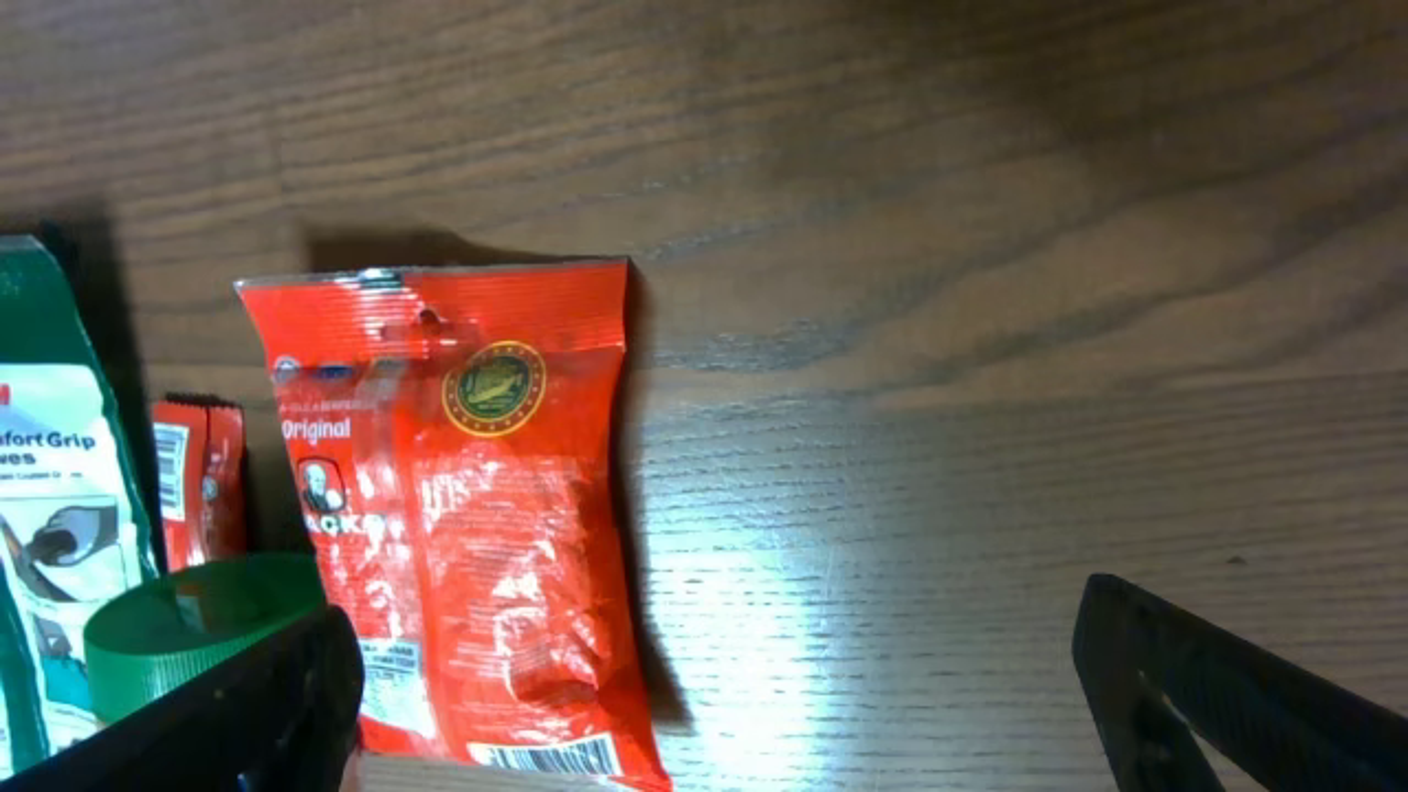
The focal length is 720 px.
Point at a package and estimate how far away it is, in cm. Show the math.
Pixel: (199, 425)
Opposite edges: (158, 485), (239, 483)
Size in the image = sqrt((239 - 158)^2 + (485 - 483)^2) = 81 px
Actual size: about 2.8 cm
Depth = focal length * actual size / size in the image = 720 * 2.8 / 81 = 24.9 cm
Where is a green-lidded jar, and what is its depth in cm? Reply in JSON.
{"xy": [192, 617], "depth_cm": 20.8}
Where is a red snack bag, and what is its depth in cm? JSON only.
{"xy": [447, 366], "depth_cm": 19.7}
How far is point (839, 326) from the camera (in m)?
0.190
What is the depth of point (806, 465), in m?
0.201
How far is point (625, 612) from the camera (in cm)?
21.0
